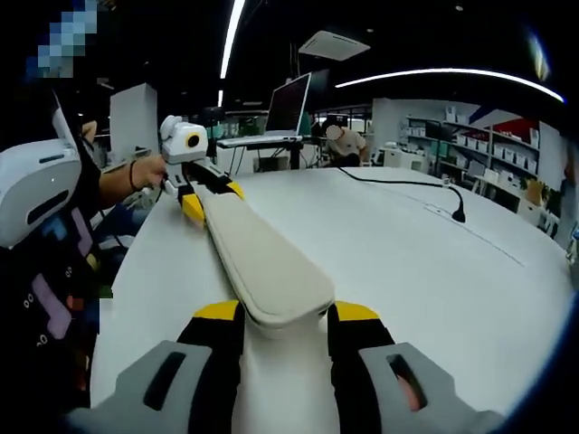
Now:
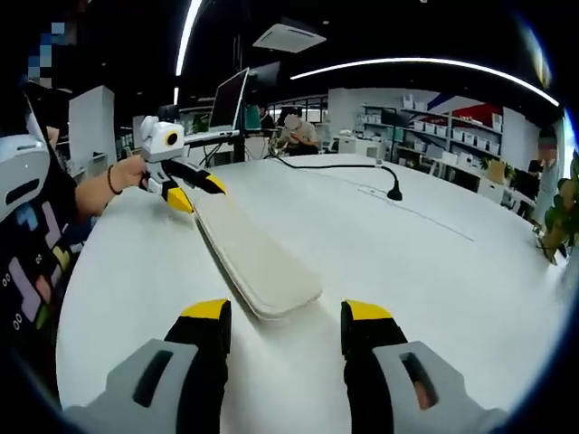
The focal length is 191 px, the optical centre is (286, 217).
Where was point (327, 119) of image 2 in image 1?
[371, 130]
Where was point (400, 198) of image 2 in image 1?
[463, 219]
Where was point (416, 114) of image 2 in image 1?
[459, 128]
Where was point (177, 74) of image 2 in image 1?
[222, 77]
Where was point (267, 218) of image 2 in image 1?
[353, 233]
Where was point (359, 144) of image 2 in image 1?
[404, 157]
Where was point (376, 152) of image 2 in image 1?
[420, 166]
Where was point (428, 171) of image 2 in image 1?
[470, 188]
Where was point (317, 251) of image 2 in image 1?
[410, 272]
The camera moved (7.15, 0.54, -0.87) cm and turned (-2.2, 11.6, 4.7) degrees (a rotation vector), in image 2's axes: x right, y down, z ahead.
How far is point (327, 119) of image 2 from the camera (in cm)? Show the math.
Same point in image 1: (371, 130)
Lens distortion: too large to triangulate
Estimated depth: about 537.7 cm
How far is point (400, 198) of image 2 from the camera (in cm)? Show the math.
Same point in image 1: (463, 219)
Lens distortion: too large to triangulate
Estimated depth: about 35.9 cm
